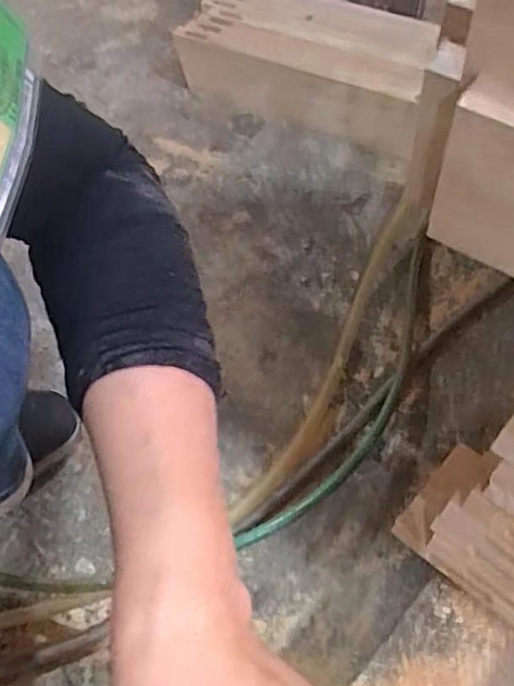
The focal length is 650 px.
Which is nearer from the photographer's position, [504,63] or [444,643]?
[504,63]

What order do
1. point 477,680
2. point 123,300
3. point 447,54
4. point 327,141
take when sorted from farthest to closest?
point 327,141
point 477,680
point 447,54
point 123,300

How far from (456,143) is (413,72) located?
580 mm

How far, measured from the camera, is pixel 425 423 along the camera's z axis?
615 millimetres

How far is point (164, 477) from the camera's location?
0.207 meters

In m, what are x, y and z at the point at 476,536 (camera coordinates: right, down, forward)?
(0.122, 0.108, 0.362)

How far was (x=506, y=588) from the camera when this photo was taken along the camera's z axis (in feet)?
1.229

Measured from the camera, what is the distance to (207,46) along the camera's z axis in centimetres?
85.0

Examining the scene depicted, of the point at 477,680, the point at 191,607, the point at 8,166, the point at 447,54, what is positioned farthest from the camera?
the point at 477,680

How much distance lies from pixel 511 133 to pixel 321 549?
0.378 metres

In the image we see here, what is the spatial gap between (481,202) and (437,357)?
388mm

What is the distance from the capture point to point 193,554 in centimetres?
19.5

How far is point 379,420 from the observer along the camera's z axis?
612mm

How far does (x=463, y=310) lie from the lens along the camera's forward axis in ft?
2.260

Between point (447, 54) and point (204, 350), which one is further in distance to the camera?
point (447, 54)

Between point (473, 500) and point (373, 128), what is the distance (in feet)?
1.968

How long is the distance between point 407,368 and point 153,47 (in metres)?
0.651

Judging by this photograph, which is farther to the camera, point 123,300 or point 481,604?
point 481,604

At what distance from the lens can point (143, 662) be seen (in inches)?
7.00

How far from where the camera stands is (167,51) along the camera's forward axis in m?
0.958

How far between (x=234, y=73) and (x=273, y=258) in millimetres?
283

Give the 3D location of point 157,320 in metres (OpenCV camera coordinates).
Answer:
(-0.038, -0.008, 0.244)

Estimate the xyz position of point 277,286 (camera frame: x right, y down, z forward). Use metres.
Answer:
(0.021, -0.059, 0.707)
